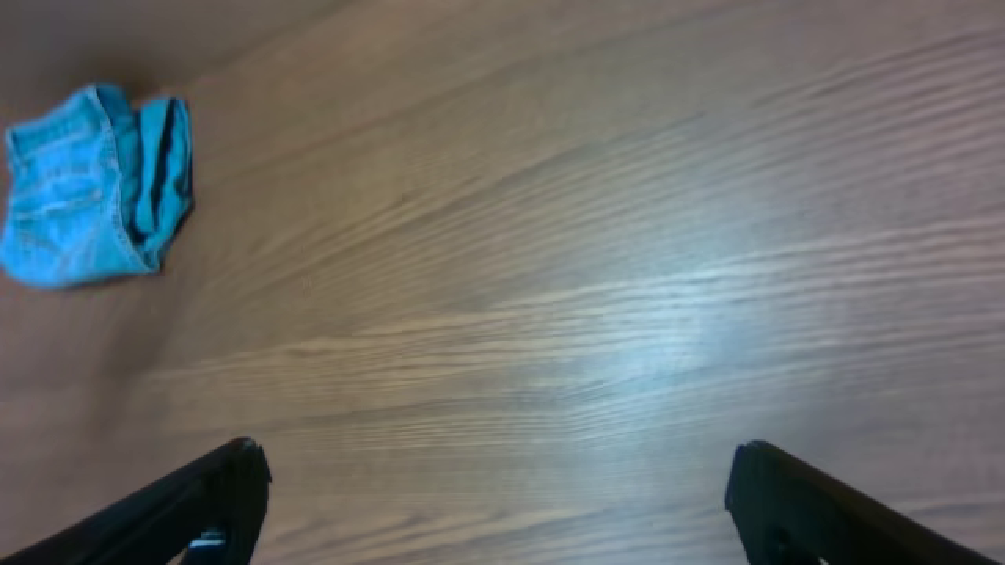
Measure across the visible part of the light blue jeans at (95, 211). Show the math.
True span ≈ 22.8 cm
Opposite edges: (95, 85), (95, 280)
Apparent span = 280 - 85 = 195 px
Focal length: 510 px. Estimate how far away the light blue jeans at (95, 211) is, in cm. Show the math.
Depth = focal length × true span / apparent span = 510 × 22.8 / 195 = 59.6 cm
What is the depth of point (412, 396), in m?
0.445
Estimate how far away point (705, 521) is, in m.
0.343
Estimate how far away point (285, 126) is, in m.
0.569
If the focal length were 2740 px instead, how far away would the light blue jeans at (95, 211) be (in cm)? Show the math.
Depth = focal length × true span / apparent span = 2740 × 22.8 / 195 = 320.4 cm
